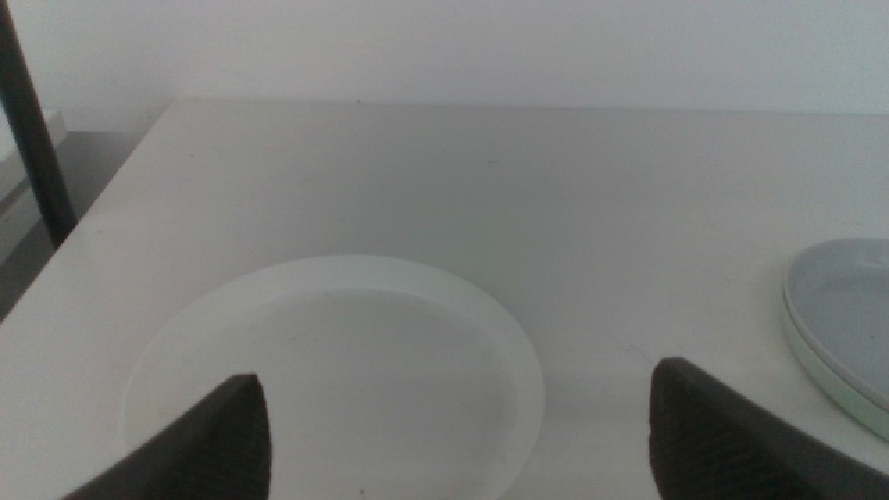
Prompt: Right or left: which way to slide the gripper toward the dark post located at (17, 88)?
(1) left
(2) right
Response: (1)

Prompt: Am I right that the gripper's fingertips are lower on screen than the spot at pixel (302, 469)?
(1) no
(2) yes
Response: (1)

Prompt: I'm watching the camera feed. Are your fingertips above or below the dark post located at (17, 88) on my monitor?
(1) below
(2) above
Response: (1)

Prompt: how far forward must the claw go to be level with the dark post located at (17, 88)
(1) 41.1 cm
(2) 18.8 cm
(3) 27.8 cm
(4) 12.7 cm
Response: (3)

